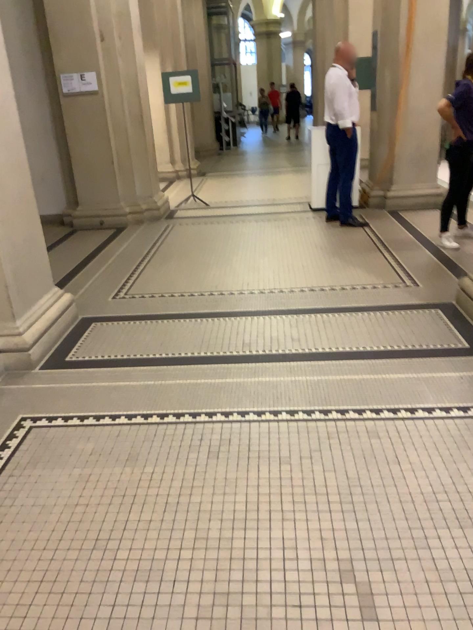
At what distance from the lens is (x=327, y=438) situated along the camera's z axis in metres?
2.29

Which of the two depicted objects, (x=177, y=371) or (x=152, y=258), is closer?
(x=177, y=371)

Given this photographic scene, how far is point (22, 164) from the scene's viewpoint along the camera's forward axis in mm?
3217

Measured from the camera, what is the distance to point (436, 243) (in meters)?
4.70

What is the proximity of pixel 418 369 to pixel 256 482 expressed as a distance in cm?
119

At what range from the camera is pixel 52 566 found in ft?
5.81

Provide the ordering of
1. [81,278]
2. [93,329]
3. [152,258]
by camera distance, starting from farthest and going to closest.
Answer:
[152,258] > [81,278] > [93,329]

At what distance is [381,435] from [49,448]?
1.47 m

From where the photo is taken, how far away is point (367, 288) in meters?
3.89

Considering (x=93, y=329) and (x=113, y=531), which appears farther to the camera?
(x=93, y=329)

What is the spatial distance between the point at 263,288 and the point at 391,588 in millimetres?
2633

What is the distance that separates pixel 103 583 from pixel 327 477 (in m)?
0.90

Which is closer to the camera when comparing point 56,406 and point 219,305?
point 56,406

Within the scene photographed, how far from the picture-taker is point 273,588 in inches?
64.6

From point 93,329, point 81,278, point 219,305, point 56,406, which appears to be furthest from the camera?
point 81,278

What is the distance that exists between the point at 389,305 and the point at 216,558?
2.31 meters

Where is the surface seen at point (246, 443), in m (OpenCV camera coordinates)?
(0.05, 0.59, 2.30)

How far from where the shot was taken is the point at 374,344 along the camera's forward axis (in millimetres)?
3100

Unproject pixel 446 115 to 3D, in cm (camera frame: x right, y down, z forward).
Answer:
(187, -172, 468)

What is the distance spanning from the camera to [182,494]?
6.68 feet

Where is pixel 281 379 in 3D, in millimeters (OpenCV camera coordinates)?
(241, 376, 2789)

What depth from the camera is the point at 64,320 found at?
3.60 m

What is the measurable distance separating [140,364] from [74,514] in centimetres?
116
